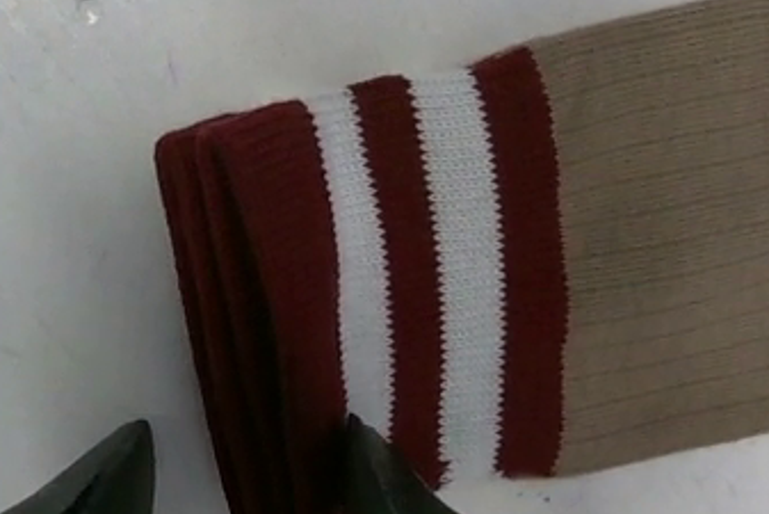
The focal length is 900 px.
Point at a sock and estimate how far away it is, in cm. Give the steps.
Location: (692, 225)
Endpoints: (562, 34), (661, 452)
Size in the image = sqrt((661 - 562)**2 + (452 - 34)**2) = 430 px
Physical size ~ 7.9 cm
Depth = focal length * physical size / size in the image = 900 * 7.9 / 430 = 16.5 cm
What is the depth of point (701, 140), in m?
0.155
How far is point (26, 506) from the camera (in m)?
0.105
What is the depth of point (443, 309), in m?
0.147
